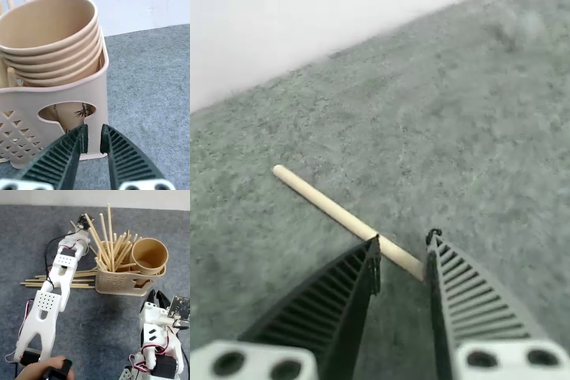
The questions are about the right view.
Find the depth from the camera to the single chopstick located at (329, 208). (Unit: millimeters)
about 153 millimeters
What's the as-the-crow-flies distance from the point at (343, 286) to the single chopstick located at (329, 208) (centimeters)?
about 5.4 centimeters
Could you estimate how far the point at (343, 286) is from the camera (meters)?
about 0.104 meters
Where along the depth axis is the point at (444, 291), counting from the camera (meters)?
about 0.095 meters
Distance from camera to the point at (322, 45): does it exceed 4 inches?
yes
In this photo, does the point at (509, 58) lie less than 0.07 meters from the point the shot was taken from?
no
